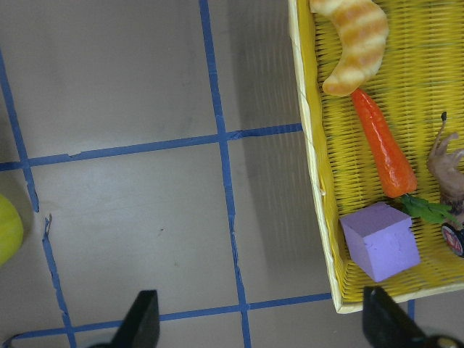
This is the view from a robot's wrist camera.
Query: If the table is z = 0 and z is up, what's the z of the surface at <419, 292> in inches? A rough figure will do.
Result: 3
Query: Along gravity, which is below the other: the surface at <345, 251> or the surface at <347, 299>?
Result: surface at <345, 251>
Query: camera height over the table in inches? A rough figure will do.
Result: 16
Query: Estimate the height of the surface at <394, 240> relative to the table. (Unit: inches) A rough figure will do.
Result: 3
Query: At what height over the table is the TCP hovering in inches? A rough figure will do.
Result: 10
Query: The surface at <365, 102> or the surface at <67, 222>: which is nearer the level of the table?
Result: surface at <67, 222>
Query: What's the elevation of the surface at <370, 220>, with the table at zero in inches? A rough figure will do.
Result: 2
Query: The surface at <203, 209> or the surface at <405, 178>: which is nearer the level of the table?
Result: surface at <203, 209>
